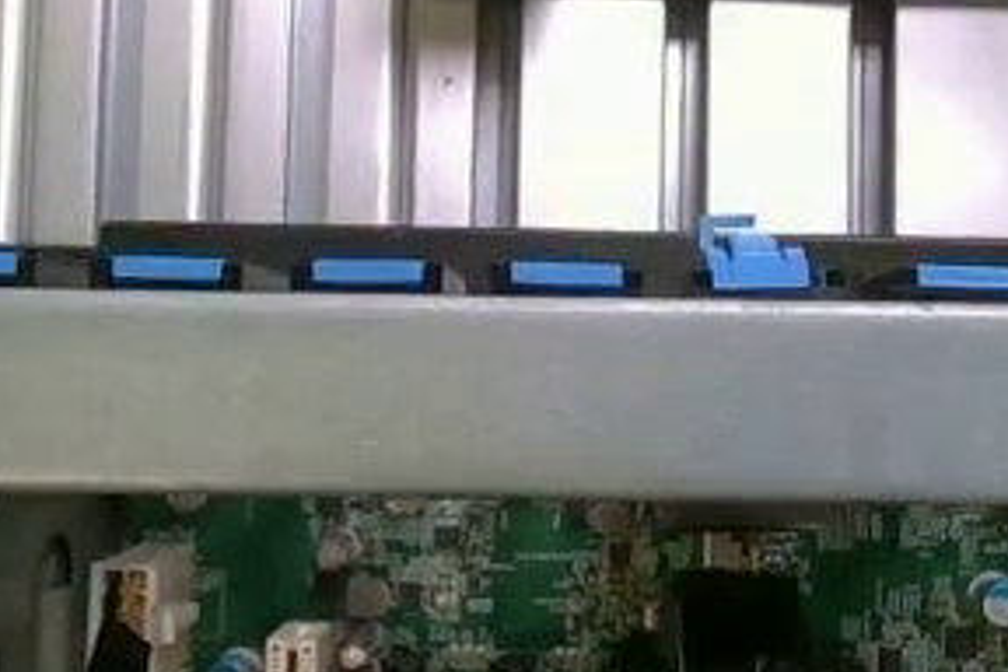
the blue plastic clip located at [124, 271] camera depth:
13.5 cm
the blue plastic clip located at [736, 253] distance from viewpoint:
15.1 cm
